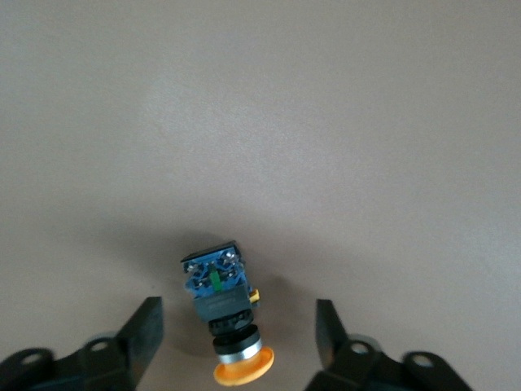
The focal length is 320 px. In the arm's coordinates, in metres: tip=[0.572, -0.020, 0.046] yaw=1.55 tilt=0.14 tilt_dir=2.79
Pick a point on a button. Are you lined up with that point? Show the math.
Button: at (221, 314)
Going straight down, the gripper lands at: (242, 297)
Gap right in the picture ≈ -0.013 m
Gap up in the picture ≈ -0.009 m
Picture right, in the arm's axes = (cos(yaw), sin(yaw)) = (cos(1.55), sin(1.55)) = (0.021, 1.000)
Picture up, in the arm's axes = (-sin(yaw), cos(yaw)) = (-1.000, 0.021)
Move = gap right × picture right + gap up × picture up = -0.013 × (0.021, 1.000) + (-0.009) × (-1.000, 0.021) = (0.009, -0.013) m
Target = tip + move = (0.572, -0.020) + (0.009, -0.013) = (0.581, -0.033) m
Distance to move = √(0.009² + (-0.013)²) = 0.016 m
Lined up (within 0.02 m)? 0.016 < 0.02, so yes
